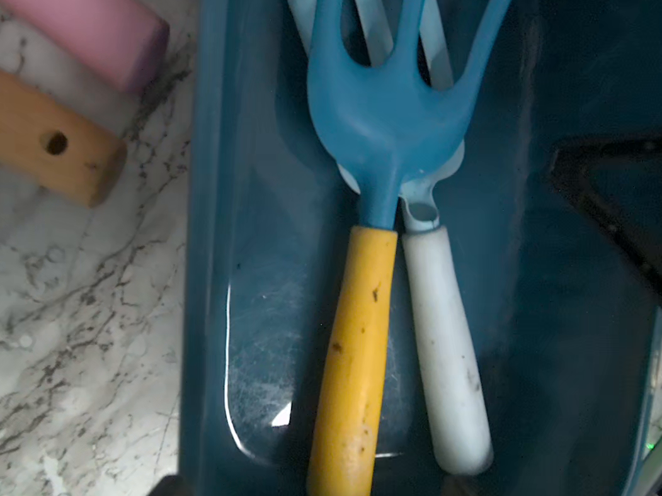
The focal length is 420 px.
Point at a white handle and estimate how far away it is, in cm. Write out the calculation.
Location: (443, 328)
Endpoints: (417, 349), (471, 340)
Size in the image = sqrt((471 - 417)**2 + (349 - 340)**2) = 55 px
True size ~ 2.1 cm
Distance from the camera = focal length * true size / size in the image = 420 * 2.1 / 55 = 16.0 cm
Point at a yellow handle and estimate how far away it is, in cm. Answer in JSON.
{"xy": [353, 376], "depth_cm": 14.9}
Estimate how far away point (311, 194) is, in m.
0.159
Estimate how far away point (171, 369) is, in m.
0.153
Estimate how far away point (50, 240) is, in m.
0.135
